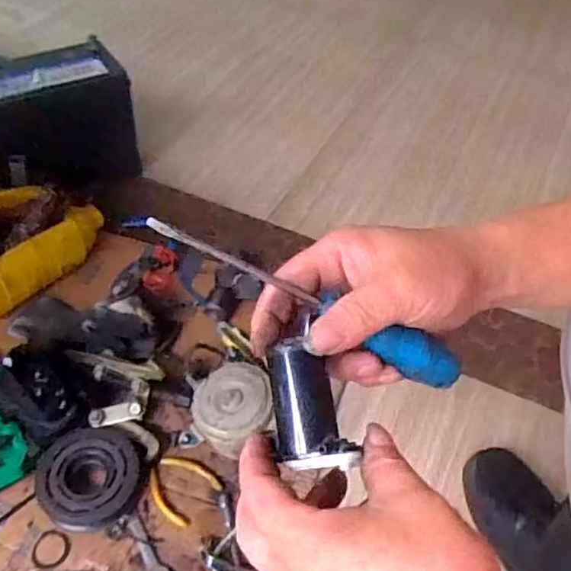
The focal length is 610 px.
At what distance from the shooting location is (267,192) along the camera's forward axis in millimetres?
1098

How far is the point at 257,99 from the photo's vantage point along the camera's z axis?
132.5 cm

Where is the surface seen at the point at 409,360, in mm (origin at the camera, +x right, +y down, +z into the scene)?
(70, 43, 345)

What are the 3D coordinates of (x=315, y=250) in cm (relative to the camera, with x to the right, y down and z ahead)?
(1.6, -1.9, 33.6)

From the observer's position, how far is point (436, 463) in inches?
30.38

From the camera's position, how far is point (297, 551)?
9.54 inches

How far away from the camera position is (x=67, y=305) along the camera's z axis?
891 mm

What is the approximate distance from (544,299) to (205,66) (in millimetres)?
1197

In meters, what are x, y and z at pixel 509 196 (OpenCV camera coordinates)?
(0.427, -0.170, 1.168)

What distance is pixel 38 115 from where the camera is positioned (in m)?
0.931

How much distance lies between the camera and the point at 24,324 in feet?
2.756

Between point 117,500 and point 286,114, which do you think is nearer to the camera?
point 117,500

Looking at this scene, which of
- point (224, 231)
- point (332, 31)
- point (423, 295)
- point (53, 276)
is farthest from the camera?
point (332, 31)

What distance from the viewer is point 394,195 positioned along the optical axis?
1138mm

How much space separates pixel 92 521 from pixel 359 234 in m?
0.496

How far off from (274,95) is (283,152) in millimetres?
226

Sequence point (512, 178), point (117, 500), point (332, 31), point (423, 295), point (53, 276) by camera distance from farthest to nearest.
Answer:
point (332, 31) > point (512, 178) > point (53, 276) > point (117, 500) > point (423, 295)

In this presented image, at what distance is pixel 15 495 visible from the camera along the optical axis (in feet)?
2.286

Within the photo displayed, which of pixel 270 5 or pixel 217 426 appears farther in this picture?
pixel 270 5

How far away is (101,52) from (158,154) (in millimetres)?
196

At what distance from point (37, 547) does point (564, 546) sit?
54.9cm

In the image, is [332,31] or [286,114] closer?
[286,114]

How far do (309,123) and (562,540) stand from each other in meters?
0.939
